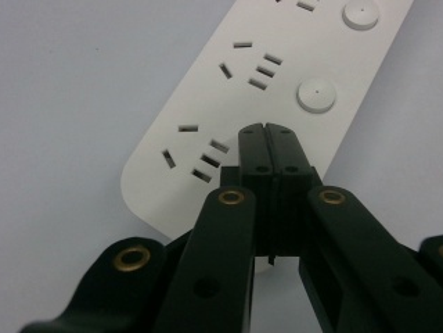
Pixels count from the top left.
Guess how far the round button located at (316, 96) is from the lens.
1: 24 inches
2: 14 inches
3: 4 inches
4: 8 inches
3: 4 inches

